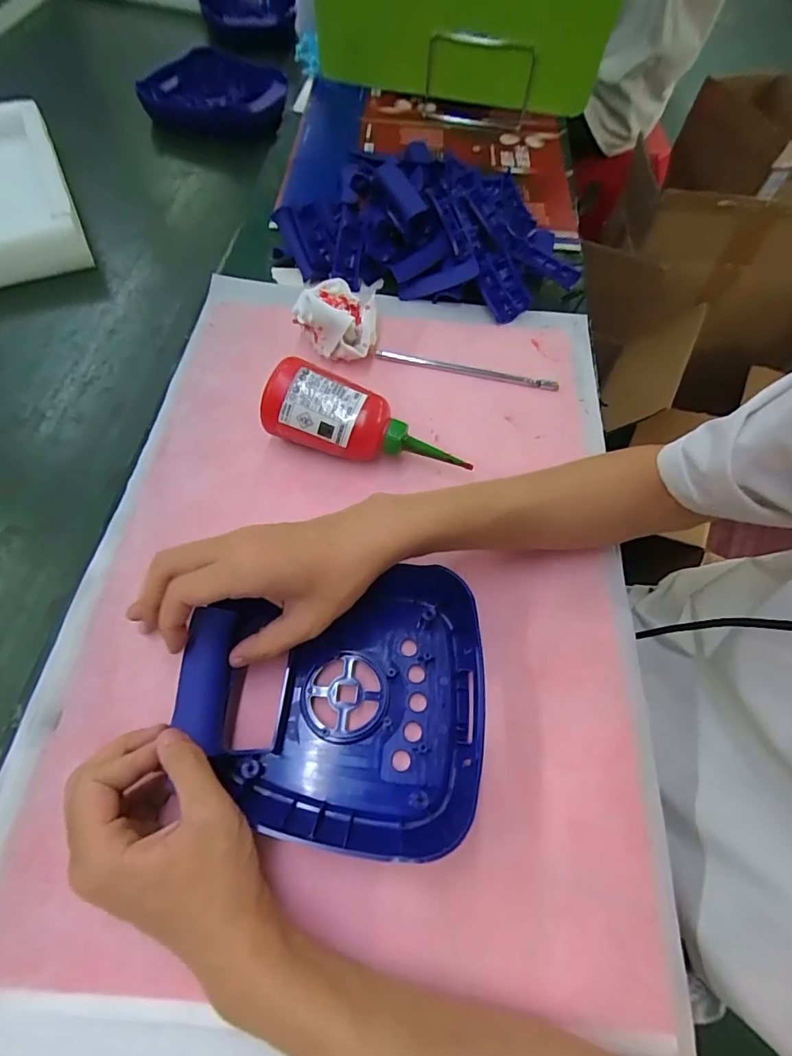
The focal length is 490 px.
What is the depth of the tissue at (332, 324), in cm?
45.2
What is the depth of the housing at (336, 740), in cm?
31.0
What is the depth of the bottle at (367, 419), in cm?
39.9
